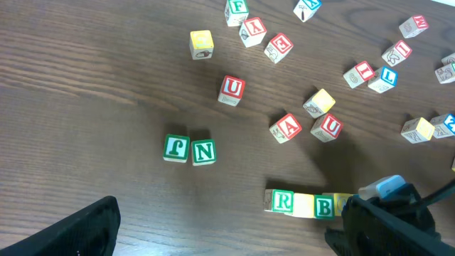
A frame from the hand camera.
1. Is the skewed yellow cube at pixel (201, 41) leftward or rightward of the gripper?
left
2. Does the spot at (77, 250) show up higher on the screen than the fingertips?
no
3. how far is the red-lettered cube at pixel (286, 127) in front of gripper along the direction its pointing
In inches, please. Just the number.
9
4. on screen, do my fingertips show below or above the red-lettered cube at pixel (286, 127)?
below
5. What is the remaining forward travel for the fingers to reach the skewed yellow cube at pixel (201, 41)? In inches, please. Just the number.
11
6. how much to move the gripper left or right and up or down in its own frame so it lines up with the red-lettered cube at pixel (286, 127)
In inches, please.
right by 3, down by 3
